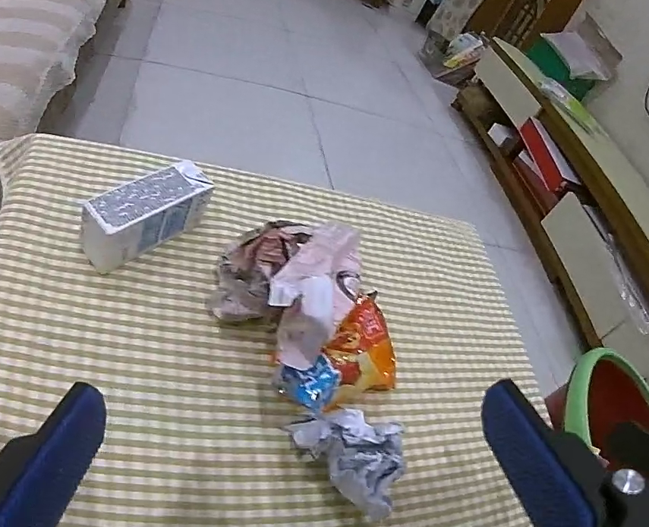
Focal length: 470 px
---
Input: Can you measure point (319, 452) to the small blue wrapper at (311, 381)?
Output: 2.2 inches
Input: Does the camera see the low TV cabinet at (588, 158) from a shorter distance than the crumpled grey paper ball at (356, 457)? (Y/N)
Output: N
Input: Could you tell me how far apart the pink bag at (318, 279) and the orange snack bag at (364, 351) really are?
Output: 3.2 inches
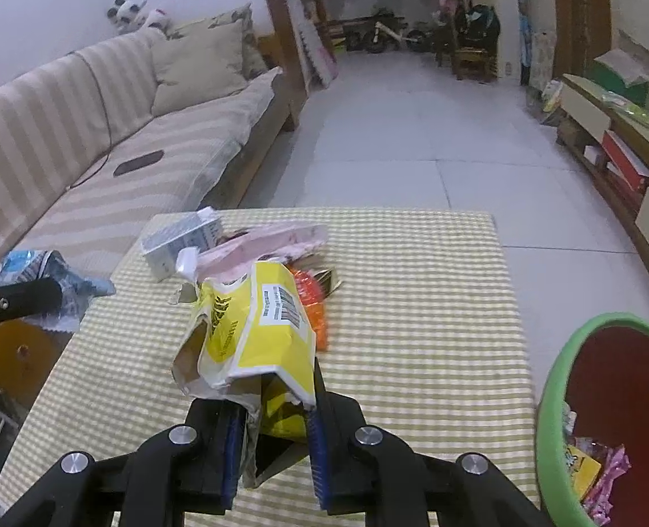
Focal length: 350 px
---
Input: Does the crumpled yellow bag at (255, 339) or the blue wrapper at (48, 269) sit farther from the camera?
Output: the blue wrapper
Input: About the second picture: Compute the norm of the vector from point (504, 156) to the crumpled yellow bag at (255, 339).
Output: 69.0 inches
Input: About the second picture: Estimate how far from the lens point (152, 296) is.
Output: 16.2 inches
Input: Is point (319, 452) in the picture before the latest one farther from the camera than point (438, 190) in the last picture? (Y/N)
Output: N
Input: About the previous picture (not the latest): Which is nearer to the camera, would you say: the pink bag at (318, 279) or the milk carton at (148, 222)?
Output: the pink bag
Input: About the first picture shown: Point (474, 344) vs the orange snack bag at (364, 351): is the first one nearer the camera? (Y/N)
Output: N
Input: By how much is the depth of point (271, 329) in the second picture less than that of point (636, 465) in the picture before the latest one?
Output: 1.3 inches
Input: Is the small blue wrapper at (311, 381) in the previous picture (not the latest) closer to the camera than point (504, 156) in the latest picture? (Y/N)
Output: Y
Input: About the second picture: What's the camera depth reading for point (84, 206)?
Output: 31.6 inches
